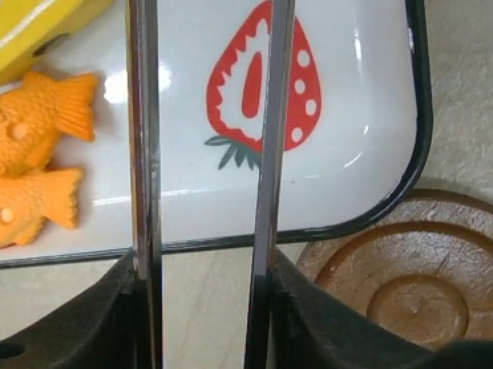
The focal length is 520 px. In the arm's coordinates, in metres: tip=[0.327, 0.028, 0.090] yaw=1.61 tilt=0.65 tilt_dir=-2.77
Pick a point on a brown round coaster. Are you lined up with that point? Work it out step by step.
Brown round coaster: pixel (445, 271)
Spot straight below the gripper: (249, 182)
Gap right in the image ≈ 0.081 m
Gap up in the image ≈ -0.032 m
Image right, in the arm's axes = (cos(yaw), sin(yaw)) = (cos(1.61), sin(1.61)) = (-0.039, 0.999)
Image up, in the arm's axes = (-sin(yaw), cos(yaw)) = (-0.999, -0.039)
Move = gap right * image right + gap up * image up = 0.081 * (-0.039, 0.999) + (-0.032) * (-0.999, -0.039) = (0.029, 0.082) m
New position = tip + move = (0.327, 0.028) + (0.029, 0.082) = (0.356, 0.110) m
Distance to move = sqrt(0.029^2 + 0.082^2) = 0.087 m
Lined up (within 0.02 m)? 0.087 >= 0.02, so no
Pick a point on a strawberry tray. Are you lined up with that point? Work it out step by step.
Strawberry tray: pixel (360, 116)
Spot straight below the gripper: (249, 182)
Gap right in the image ≈ 0.043 m
Gap up in the image ≈ 0.029 m
Image right, in the arm's axes = (cos(yaw), sin(yaw)) = (cos(1.61), sin(1.61)) = (-0.039, 0.999)
Image up, in the arm's axes = (-sin(yaw), cos(yaw)) = (-0.999, -0.039)
Move = gap right * image right + gap up * image up = 0.043 * (-0.039, 0.999) + 0.029 * (-0.999, -0.039) = (-0.031, 0.042) m
New position = tip + move = (0.327, 0.028) + (-0.031, 0.042) = (0.296, 0.070) m
Distance to move = sqrt((-0.031)^2 + 0.042^2) = 0.052 m
Lined up (within 0.02 m)? 0.052 >= 0.02, so no
